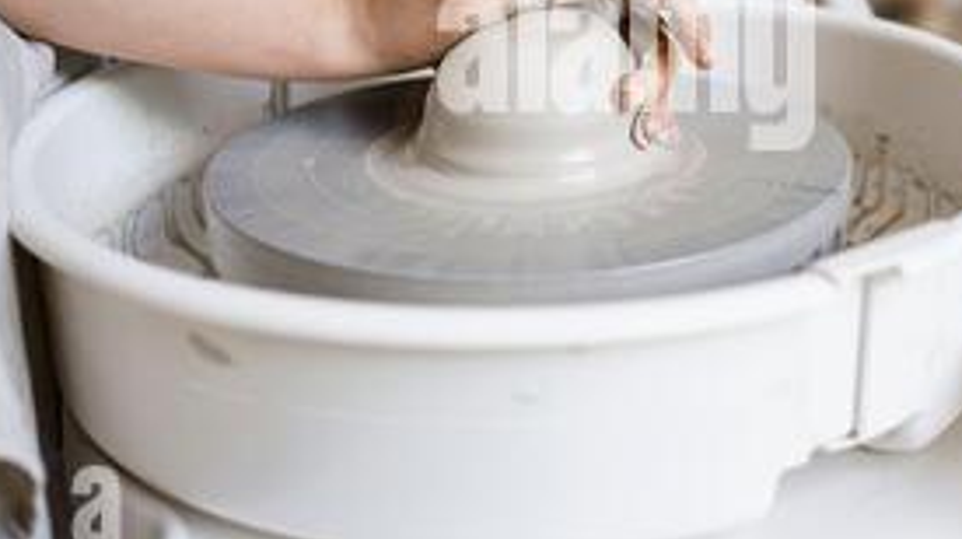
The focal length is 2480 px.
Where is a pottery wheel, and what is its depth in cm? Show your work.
Position in the image: (512, 204)
Edge pixels: (204, 197), (848, 204)
Size in pixels = sqrt((848 - 204)^2 + (204 - 197)^2) = 644 px
Real size ≈ 30.0 cm
Depth = focal length * real size / size in pixels = 2480 * 30.0 / 644 = 115.5 cm
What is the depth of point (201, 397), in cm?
101.5
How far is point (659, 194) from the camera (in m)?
1.166
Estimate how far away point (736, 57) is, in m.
1.356
